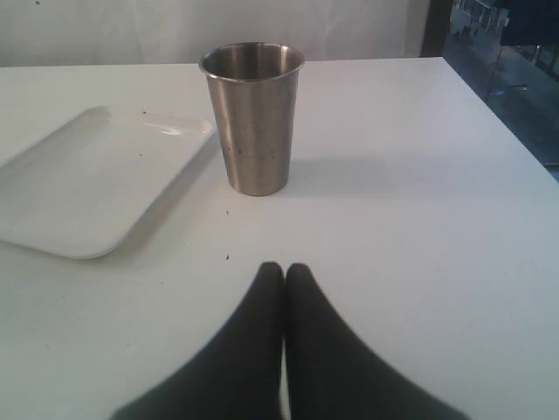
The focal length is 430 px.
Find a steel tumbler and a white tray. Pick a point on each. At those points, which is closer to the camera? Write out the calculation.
Steel tumbler: pixel (253, 117), depth ≈ 35.0 cm
White tray: pixel (88, 183), depth ≈ 43.5 cm
Compare the depths: 35.0 < 43.5
Answer: steel tumbler
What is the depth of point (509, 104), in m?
2.184
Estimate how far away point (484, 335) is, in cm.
28.7
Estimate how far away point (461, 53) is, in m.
2.618
